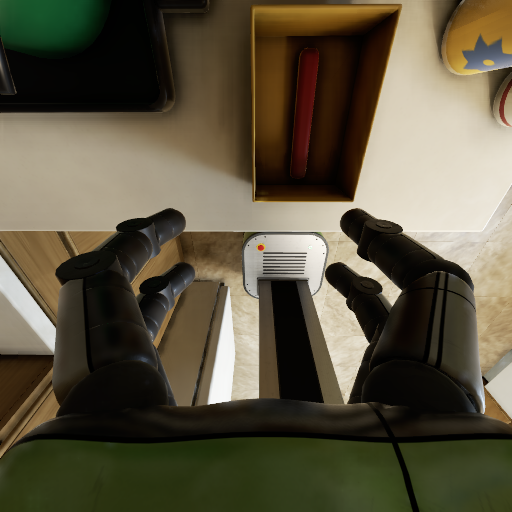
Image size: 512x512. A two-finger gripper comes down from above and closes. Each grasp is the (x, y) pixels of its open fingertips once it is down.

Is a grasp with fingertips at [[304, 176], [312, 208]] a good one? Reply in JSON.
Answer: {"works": true}

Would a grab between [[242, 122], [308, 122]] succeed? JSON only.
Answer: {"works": true}

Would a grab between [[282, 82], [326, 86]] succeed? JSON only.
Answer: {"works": true}

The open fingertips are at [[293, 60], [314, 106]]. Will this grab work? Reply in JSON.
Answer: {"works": false, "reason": "finger_hits_object"}

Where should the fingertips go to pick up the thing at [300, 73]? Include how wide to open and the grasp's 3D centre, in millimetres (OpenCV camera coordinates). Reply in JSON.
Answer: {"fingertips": [[284, 122], [317, 122]], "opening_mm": 42, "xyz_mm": [55, -165, 267]}

